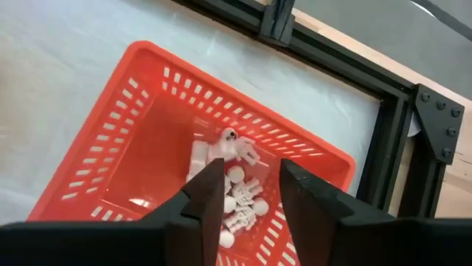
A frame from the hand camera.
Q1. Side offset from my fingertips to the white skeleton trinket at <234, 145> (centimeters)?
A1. left 1.1

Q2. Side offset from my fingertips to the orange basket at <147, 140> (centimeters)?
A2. left 7.4

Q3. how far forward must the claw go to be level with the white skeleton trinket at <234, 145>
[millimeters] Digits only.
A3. 65

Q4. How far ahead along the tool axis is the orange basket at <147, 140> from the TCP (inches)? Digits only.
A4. 2.6

